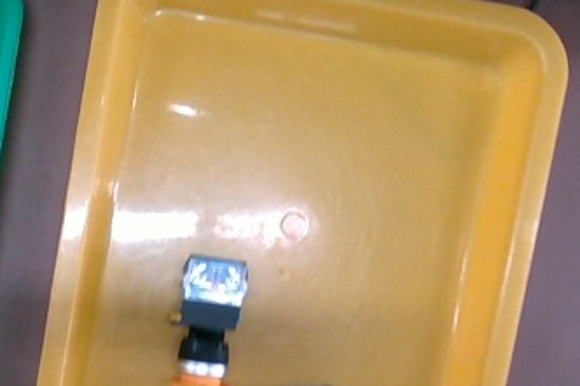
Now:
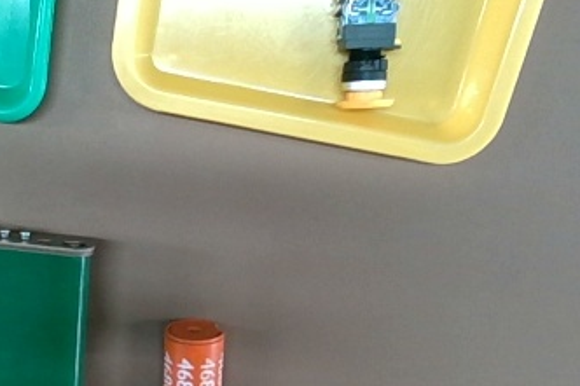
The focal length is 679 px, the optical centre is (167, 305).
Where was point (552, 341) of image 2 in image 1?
out of view
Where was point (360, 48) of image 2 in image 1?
out of view
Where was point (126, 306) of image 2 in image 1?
out of view
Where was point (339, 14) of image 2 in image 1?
out of view
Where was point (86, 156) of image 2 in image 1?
out of view
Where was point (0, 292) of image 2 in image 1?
out of view
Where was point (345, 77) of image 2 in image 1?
out of view
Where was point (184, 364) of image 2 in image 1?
out of view
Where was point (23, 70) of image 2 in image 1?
out of view
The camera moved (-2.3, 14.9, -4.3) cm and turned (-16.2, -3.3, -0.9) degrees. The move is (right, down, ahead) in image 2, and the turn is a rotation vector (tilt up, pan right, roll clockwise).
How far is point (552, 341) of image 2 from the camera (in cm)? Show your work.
In image 1: out of view, so can't triangulate
Depth by eye ~ 52.5 cm
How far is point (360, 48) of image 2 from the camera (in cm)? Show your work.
In image 1: out of view, so can't triangulate
Depth by eye ~ 43.8 cm
